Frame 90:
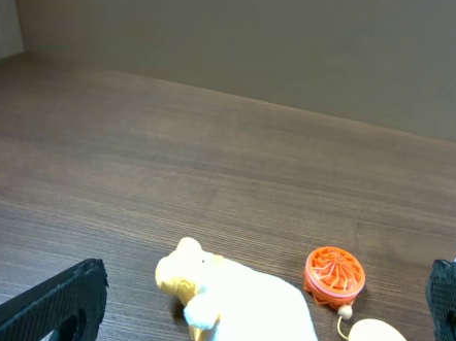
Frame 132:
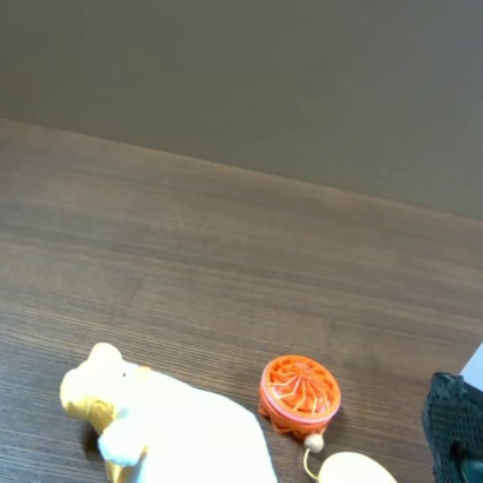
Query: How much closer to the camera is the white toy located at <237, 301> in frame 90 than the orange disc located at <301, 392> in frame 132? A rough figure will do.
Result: 85 millimeters
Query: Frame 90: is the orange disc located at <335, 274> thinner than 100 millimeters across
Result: Yes
